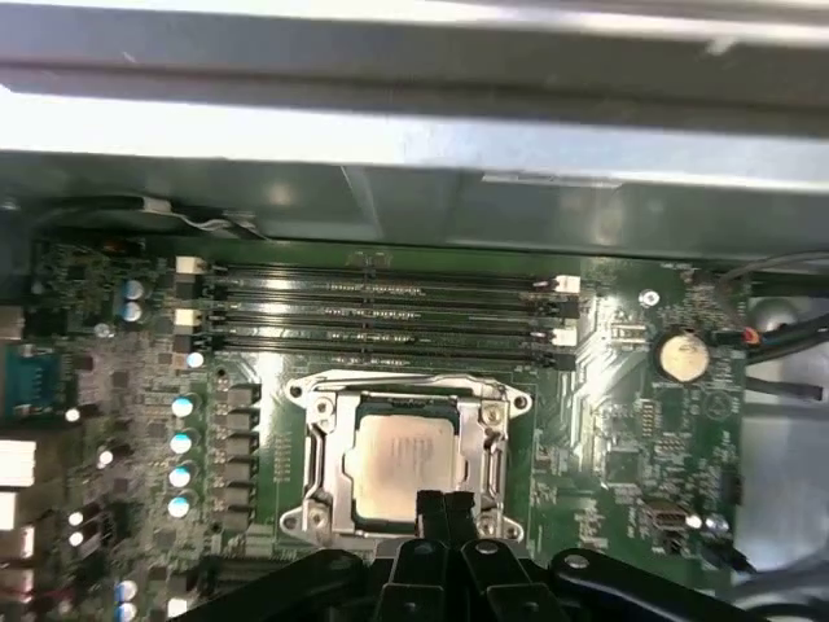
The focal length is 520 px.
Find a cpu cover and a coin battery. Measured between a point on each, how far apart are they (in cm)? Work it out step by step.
Cpu cover: at (329, 446), depth ≈ 21.0 cm
Coin battery: at (680, 351), depth ≈ 21.1 cm
Offset across the image ≈ 14.9 cm
Depth offset = 21.1 − 21.0 = 0.1 cm
Distance = √(offset across the image² + depth offset²) = √(14.9² + 0.1²) = 14.9 cm
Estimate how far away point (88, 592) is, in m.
0.215
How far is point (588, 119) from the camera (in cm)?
6.6
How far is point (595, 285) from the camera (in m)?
0.216
